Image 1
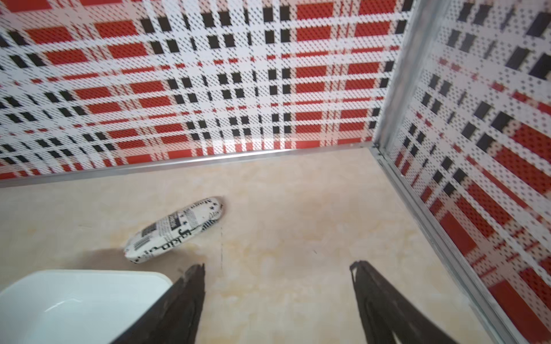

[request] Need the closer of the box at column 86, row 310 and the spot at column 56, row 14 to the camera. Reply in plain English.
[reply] I'd say the box at column 86, row 310.
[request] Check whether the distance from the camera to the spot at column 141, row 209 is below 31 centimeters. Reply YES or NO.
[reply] NO
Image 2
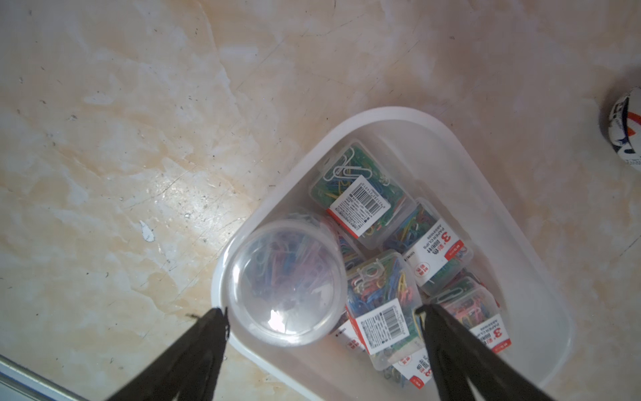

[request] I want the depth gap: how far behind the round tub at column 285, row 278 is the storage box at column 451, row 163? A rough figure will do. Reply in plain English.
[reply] 2 centimeters.
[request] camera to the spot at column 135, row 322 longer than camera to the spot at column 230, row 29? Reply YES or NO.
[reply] YES
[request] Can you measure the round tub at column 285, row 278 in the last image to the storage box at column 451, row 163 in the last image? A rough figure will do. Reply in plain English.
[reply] It comes to 11 centimeters.
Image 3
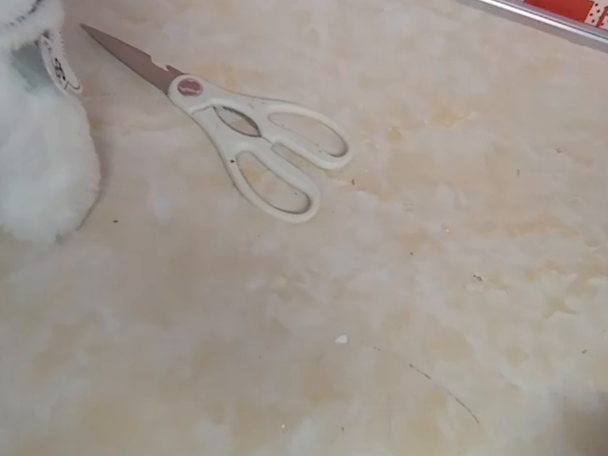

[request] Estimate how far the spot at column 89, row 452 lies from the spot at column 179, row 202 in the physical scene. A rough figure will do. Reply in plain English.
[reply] Roughly 13 centimeters in a straight line.
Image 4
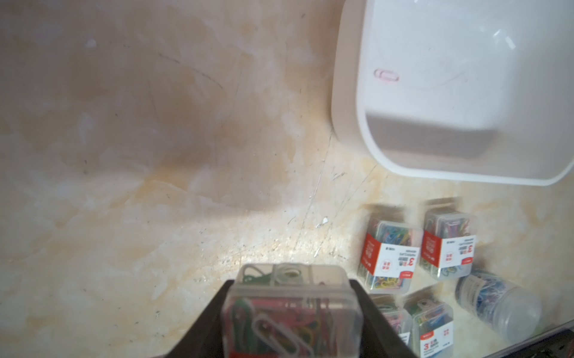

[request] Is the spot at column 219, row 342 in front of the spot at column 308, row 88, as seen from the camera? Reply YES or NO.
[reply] YES
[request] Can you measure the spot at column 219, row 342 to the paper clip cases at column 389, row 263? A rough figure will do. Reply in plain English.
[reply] Close to 18 centimeters.
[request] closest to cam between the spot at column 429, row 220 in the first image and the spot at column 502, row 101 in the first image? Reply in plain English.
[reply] The spot at column 502, row 101 in the first image.
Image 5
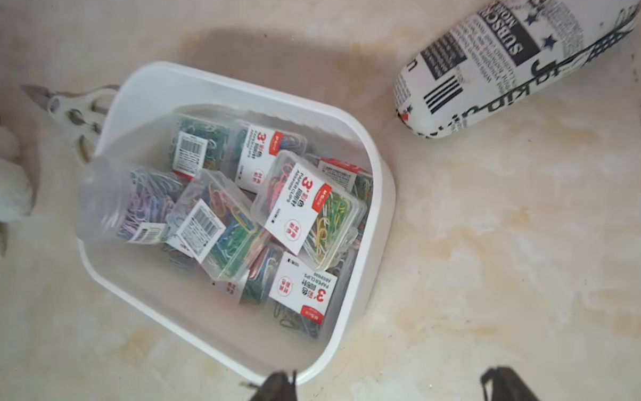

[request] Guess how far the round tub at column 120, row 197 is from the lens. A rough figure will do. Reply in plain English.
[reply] Depth: 30 centimeters.
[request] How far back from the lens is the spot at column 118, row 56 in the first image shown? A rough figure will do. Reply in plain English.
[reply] 38 centimeters from the camera.
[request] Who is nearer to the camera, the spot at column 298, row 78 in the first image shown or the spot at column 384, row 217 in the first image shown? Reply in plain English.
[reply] The closer one is the spot at column 384, row 217 in the first image shown.
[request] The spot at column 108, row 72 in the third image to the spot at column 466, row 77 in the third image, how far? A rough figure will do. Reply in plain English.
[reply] Looks like 27 centimeters.
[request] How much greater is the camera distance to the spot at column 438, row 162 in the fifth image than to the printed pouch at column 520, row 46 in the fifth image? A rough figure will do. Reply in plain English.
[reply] Estimated 5 centimeters.
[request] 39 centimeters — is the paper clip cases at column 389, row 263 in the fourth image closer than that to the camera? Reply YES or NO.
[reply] YES
